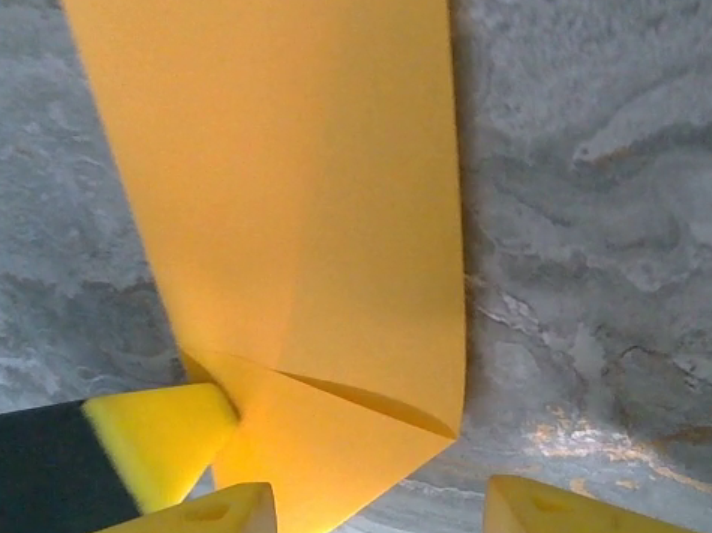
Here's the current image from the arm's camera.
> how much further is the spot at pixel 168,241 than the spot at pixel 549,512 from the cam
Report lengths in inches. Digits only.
3.4
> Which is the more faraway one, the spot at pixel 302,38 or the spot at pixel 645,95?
spot at pixel 302,38
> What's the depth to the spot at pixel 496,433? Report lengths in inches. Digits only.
4.5
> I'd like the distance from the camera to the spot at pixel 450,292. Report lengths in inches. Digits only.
4.4
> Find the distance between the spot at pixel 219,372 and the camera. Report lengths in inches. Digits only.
6.5
